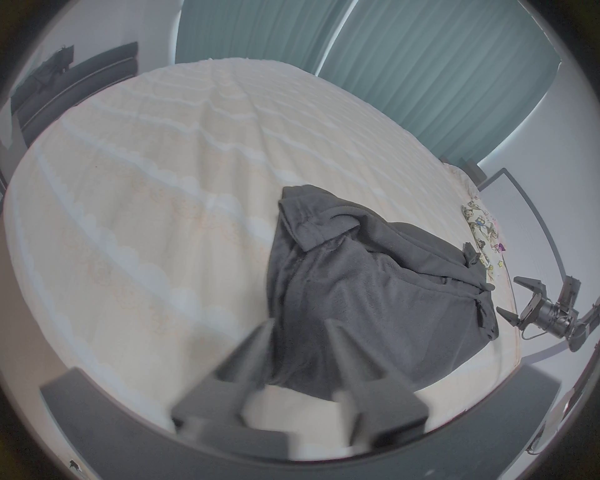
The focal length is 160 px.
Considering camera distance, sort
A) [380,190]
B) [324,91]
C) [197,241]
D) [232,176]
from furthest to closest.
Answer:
1. [324,91]
2. [380,190]
3. [232,176]
4. [197,241]

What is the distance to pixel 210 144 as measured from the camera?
15.5 centimetres

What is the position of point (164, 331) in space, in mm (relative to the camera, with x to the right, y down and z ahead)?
(-83, 56, 73)

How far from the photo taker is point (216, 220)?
12.0 centimetres

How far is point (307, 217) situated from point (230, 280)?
0.075 metres

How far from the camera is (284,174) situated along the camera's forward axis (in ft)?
0.578

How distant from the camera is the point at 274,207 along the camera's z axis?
0.485 feet

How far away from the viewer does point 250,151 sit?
17.0cm

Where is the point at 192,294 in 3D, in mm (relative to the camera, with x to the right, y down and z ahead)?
(-70, 35, 90)

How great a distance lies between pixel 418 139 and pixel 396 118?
303mm

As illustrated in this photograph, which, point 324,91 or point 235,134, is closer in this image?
point 235,134

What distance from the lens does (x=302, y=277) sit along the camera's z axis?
4.71 inches

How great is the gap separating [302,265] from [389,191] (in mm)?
231

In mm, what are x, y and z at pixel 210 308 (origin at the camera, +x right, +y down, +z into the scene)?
(-57, 44, 91)

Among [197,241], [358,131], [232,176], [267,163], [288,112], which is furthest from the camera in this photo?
[358,131]

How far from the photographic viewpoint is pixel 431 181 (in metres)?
0.442

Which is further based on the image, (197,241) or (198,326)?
(197,241)

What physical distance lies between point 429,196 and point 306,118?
0.367 meters

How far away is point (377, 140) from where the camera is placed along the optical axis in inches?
15.24

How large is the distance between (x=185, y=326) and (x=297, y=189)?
14.5cm

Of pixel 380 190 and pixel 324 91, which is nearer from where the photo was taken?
pixel 380 190

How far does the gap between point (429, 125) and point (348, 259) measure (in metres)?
1.825

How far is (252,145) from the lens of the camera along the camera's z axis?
17.6 centimetres
